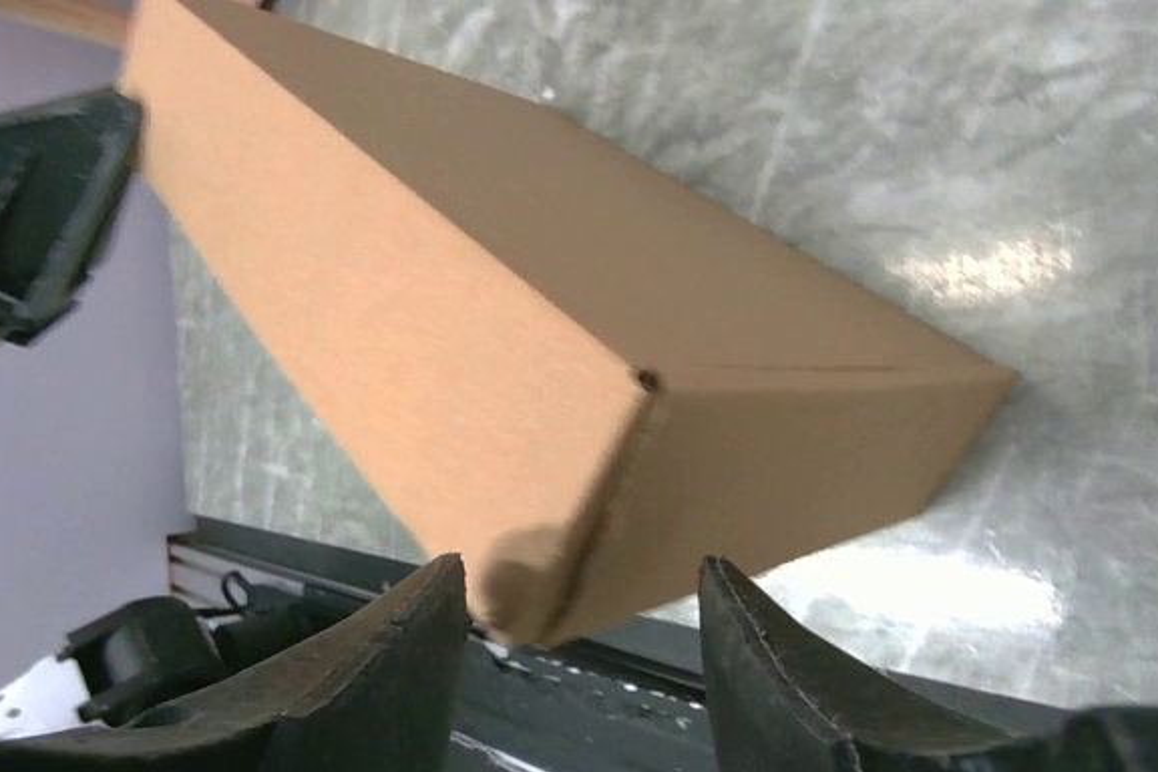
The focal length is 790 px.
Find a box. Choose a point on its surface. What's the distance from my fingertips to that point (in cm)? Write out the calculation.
Where the fingertips would meet: pixel (580, 576), depth ≈ 14.9 cm
Box: pixel (600, 387), depth ≈ 13.3 cm
Forward = object depth - fingertip depth = 13.3 - 14.9 = -1.6 cm
Right of the fingertips ≈ 0.4 cm
Down from the fingertips ≈ -3.4 cm
Straight-line distance = √(forward² + right² + down²) = √((-1.6)² + 0.4² + (-3.4)²) = 3.8 cm
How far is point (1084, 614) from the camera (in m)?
0.251
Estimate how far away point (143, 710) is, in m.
0.460
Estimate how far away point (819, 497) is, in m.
0.204
